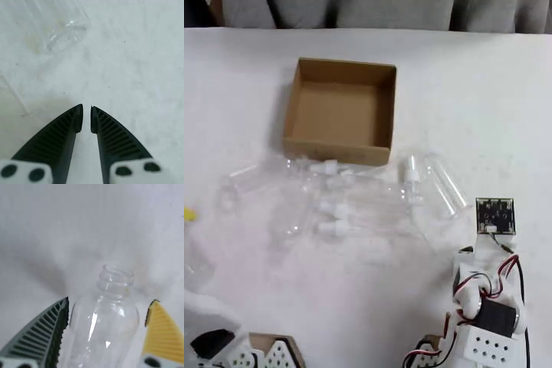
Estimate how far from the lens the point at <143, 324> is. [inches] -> 5.5
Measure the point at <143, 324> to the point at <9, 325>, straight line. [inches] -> 4.2
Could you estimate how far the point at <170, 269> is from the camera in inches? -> 4.9
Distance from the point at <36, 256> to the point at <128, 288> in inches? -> 2.7
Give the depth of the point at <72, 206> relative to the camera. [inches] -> 4.1
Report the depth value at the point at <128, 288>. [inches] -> 5.0
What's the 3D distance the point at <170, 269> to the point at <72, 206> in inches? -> 3.1
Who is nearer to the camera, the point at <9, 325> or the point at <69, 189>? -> point at <69, 189>
